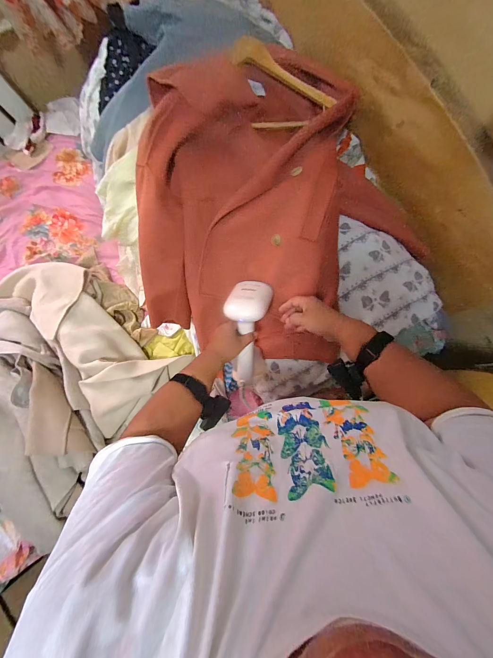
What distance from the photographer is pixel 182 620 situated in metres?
0.168

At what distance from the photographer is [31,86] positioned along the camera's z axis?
100.3 centimetres

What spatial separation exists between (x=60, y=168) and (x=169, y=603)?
1.336 metres

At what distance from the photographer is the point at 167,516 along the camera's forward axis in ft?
0.799

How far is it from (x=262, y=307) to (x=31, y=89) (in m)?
1.283

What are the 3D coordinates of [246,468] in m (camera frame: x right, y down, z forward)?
(0.000, 0.149, 0.285)

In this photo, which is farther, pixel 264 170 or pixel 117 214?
pixel 117 214

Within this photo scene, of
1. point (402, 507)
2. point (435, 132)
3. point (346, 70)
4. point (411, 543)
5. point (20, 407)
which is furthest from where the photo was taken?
point (20, 407)

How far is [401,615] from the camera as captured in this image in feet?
0.525

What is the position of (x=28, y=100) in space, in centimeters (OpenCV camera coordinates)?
(-85.9, -89.6, 104.6)

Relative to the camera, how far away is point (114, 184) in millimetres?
662

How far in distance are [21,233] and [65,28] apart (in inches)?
27.94

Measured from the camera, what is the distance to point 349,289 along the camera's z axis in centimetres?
61.0

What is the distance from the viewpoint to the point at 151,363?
0.851m

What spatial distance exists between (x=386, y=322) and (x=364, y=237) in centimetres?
19.8

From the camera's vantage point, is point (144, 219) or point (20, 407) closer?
point (144, 219)

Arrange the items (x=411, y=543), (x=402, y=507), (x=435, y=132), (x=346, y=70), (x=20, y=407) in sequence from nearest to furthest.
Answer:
(x=411, y=543) → (x=402, y=507) → (x=435, y=132) → (x=346, y=70) → (x=20, y=407)

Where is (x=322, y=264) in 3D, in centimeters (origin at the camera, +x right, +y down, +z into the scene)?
(16.5, -13.9, 57.9)

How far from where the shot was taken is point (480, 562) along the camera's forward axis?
6.65 inches

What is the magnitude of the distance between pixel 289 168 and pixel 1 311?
38.64 inches

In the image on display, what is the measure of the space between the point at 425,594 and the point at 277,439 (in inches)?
7.50

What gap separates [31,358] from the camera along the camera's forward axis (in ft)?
2.583

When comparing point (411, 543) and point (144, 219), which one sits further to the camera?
point (144, 219)
